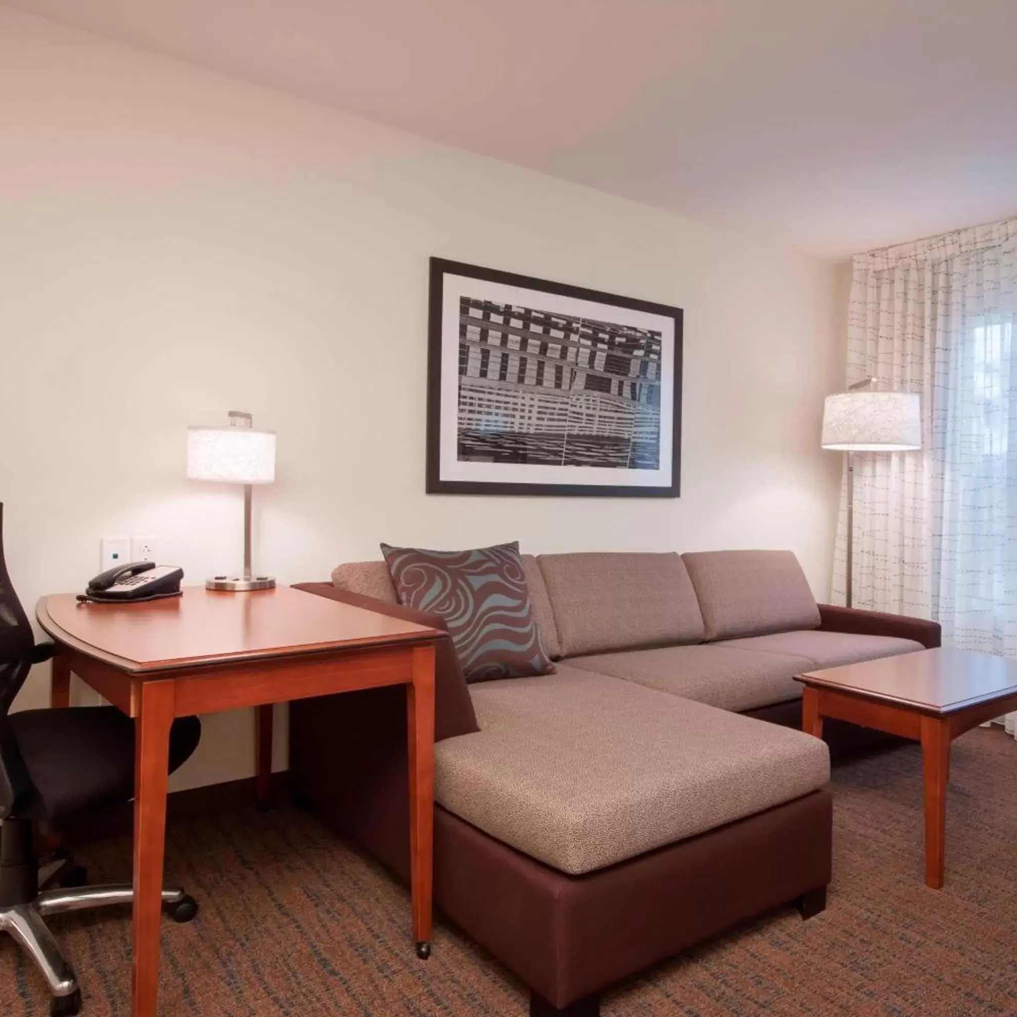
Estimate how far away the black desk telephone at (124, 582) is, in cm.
220.7
